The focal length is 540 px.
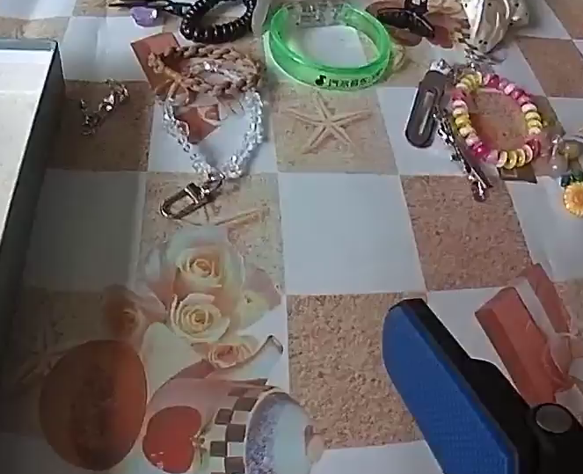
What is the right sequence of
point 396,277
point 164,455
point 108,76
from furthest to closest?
point 108,76 → point 396,277 → point 164,455

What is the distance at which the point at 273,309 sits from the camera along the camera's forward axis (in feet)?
0.74

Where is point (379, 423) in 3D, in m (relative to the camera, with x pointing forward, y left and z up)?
(0.205, -0.037, -0.073)

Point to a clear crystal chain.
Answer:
(219, 124)

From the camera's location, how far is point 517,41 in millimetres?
360

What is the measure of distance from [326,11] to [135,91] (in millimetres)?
137

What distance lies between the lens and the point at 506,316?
23.8cm

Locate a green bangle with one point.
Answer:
[328, 40]

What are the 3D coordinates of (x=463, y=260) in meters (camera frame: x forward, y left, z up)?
(0.251, -0.083, -0.013)

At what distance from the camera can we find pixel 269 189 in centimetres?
25.8

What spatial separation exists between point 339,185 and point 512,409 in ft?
0.63

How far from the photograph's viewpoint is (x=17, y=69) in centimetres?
24.8

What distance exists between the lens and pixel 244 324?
0.719ft

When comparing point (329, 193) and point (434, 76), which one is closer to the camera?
point (329, 193)

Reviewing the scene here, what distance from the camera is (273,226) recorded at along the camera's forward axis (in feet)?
0.81

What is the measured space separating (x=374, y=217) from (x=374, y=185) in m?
0.02

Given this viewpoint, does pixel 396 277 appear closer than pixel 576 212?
Yes

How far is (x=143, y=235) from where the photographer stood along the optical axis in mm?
234

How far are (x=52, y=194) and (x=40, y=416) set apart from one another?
0.352 feet

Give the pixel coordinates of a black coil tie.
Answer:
[219,14]
